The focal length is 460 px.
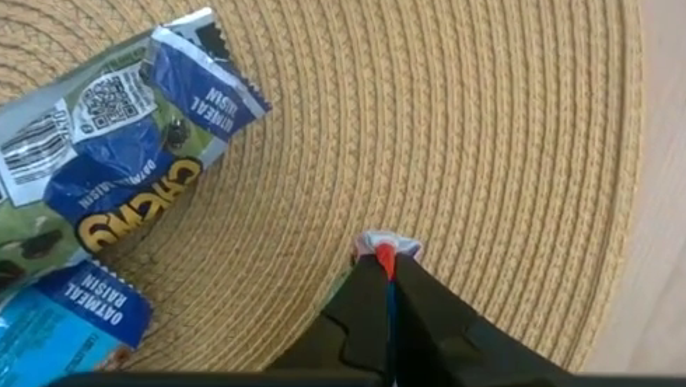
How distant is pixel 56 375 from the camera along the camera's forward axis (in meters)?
0.104

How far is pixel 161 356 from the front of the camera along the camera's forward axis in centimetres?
12.6

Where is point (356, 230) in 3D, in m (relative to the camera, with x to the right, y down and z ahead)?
(0.004, 0.011, 0.134)

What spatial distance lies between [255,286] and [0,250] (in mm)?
61

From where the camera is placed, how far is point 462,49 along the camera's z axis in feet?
0.444

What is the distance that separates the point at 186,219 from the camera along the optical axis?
124 mm

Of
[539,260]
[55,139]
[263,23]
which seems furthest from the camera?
[539,260]

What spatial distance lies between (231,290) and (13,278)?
5.2cm

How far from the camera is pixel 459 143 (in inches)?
5.43

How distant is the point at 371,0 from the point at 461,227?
72mm

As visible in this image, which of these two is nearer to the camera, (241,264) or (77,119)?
(77,119)

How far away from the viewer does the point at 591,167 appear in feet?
0.483

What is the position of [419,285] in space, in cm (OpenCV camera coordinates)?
(1.4, 1.7, 8.2)

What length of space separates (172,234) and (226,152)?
0.089 feet

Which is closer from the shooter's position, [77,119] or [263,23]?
[77,119]

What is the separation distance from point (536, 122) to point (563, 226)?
0.115 ft

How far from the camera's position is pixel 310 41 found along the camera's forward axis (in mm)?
126

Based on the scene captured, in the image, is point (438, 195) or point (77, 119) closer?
point (77, 119)

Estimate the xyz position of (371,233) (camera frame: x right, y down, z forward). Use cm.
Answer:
(0.8, 1.1, 12.9)

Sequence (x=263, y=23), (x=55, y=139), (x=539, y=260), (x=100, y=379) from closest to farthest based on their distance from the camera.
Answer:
(x=100, y=379)
(x=55, y=139)
(x=263, y=23)
(x=539, y=260)

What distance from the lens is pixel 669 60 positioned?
0.152 m

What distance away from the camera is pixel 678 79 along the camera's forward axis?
0.153 m
